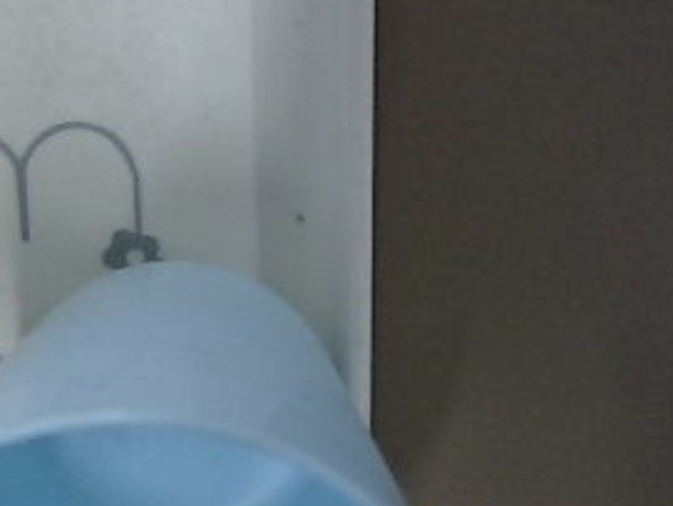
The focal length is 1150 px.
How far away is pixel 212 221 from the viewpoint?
0.653 ft

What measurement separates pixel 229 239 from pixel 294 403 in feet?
0.212

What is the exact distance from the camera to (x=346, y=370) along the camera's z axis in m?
0.202

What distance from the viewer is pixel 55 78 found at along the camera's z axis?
18.9 centimetres

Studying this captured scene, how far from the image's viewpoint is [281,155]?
0.642ft

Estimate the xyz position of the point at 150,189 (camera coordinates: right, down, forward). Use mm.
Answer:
(-32, -11, 196)

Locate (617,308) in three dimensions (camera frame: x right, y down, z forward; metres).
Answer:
(0.050, 0.010, 0.212)

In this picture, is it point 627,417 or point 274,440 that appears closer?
point 274,440

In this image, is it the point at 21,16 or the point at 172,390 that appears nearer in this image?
the point at 172,390

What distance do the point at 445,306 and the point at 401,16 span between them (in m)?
0.053

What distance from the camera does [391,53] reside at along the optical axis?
0.194 meters

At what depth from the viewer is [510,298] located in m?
0.210

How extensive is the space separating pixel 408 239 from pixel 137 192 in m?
0.048

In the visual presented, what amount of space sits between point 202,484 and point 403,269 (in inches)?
2.15

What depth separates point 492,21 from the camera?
193 mm

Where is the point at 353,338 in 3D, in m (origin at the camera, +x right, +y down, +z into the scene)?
(0.003, 0.015, 0.201)

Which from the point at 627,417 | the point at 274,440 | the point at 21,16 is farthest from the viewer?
the point at 627,417

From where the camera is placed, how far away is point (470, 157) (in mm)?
201

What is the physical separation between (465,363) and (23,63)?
9.5cm

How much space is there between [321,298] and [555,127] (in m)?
0.050

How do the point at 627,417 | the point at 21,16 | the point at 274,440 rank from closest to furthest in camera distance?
the point at 274,440 < the point at 21,16 < the point at 627,417

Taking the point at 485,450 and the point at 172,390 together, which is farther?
the point at 485,450

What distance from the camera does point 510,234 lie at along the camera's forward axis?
8.10 inches
